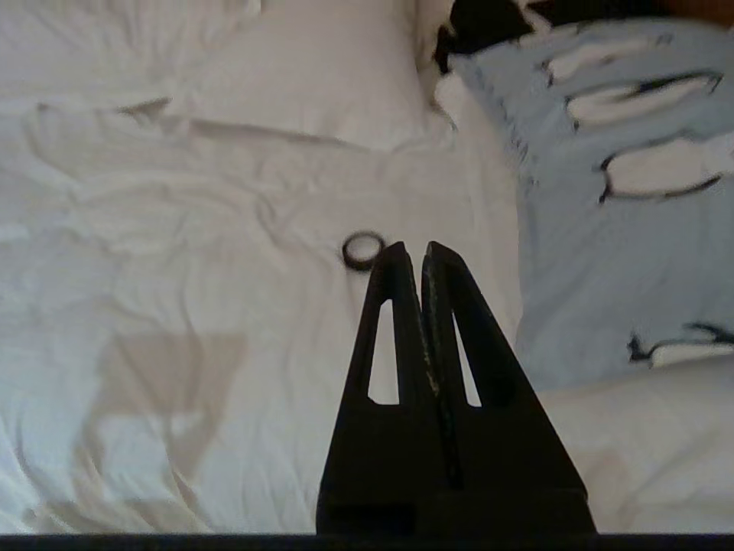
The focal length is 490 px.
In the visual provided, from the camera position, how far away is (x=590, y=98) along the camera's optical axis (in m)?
0.46

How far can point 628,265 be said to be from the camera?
340 mm

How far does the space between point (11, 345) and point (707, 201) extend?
66.2cm

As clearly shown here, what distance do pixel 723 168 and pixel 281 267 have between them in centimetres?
45.8

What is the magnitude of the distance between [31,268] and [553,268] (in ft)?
2.03

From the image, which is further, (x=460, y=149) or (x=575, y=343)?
(x=460, y=149)

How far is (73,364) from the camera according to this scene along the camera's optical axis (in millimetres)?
521

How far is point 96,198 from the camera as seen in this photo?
74.9cm

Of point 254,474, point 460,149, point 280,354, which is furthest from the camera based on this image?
point 460,149

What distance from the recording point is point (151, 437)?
1.551 feet

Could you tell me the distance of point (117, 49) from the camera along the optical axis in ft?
3.03

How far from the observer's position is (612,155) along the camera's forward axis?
39.6cm

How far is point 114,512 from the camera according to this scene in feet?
1.50

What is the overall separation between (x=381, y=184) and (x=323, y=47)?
267 mm

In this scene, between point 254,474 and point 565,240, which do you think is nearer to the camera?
point 565,240

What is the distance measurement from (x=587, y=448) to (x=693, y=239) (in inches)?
6.73

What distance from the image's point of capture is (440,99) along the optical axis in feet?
2.95

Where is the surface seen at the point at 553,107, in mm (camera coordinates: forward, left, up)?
(484, -183, 165)

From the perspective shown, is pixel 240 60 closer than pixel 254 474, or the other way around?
pixel 254 474

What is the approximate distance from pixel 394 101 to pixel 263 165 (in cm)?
24.3

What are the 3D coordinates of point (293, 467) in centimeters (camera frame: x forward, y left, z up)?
(44.4, 6.5, -17.0)

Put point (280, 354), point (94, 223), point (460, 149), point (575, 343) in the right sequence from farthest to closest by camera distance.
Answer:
point (460, 149), point (94, 223), point (280, 354), point (575, 343)

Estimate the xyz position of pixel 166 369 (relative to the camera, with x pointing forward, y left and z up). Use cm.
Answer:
(51.6, 20.5, -9.6)
